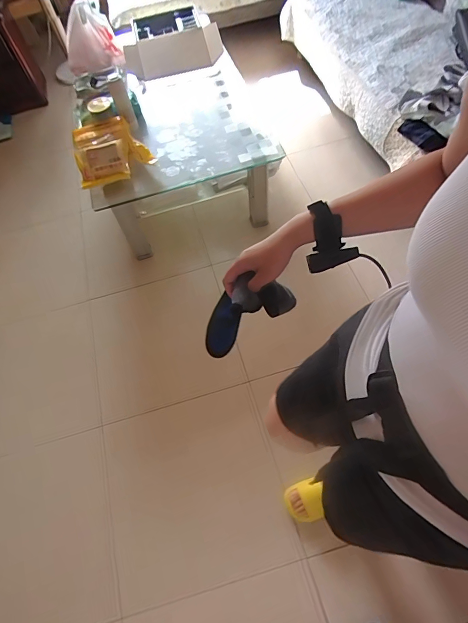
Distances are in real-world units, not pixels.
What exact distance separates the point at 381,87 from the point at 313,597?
1.954 metres

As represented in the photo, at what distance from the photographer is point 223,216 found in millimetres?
1700

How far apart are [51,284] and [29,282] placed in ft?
0.328

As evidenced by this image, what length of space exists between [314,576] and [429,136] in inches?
62.16

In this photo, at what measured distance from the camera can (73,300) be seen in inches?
63.56

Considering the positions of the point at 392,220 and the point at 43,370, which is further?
the point at 43,370

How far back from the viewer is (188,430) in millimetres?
1379

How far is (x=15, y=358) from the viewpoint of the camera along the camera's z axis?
1536mm

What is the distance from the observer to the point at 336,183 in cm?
211.9

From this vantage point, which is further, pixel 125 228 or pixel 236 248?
pixel 236 248

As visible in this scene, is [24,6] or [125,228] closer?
[125,228]

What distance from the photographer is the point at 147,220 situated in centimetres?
158.3

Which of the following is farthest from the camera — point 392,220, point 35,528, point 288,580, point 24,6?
point 24,6

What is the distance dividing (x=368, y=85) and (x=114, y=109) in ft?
3.745

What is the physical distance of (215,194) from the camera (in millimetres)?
1602

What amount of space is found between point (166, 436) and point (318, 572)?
2.133 feet

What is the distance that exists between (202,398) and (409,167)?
1.135 metres

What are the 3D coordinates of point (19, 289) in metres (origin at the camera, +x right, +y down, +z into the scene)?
(-0.981, -0.103, 1.627)

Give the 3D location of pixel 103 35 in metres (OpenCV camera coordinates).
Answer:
(-0.615, -1.308, 1.664)

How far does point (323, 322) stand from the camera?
1.230 meters

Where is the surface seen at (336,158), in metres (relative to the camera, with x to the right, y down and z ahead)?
(0.572, -0.866, 2.036)

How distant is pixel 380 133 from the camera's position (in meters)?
1.645

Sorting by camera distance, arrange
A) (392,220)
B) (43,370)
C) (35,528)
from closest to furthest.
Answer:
1. (392,220)
2. (35,528)
3. (43,370)
